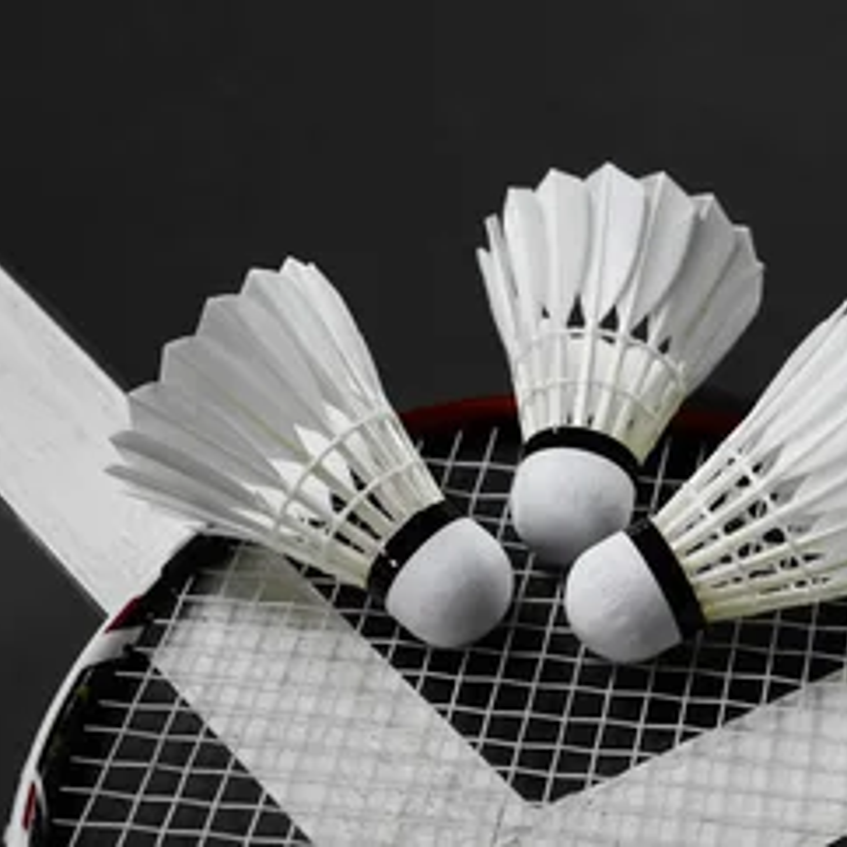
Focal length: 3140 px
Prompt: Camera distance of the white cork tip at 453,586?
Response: 62.3 centimetres

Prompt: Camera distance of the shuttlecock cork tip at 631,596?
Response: 62.0 centimetres

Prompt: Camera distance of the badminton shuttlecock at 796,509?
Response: 60.9 centimetres

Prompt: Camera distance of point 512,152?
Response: 77.8 centimetres

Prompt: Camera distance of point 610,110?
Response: 78.9 centimetres

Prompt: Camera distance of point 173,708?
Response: 63.5 centimetres

